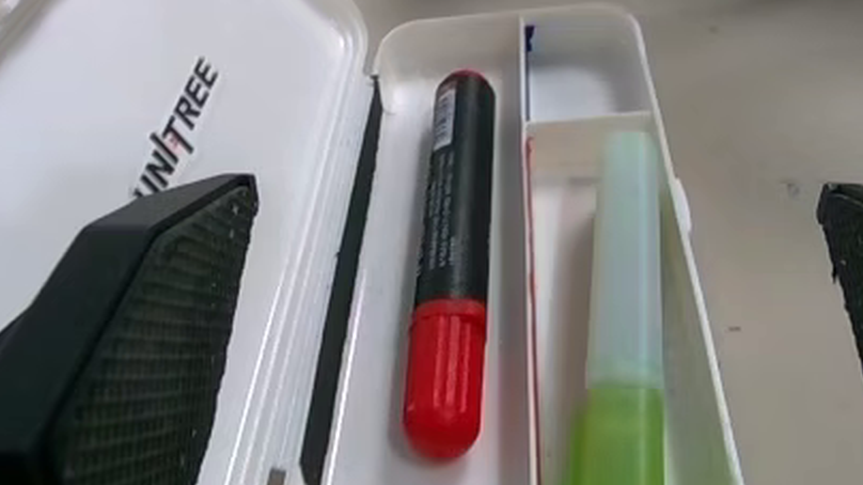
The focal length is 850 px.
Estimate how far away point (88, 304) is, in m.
0.067
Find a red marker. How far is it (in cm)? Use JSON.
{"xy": [445, 383], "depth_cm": 18.7}
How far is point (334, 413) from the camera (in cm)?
19.7
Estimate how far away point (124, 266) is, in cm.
7.1
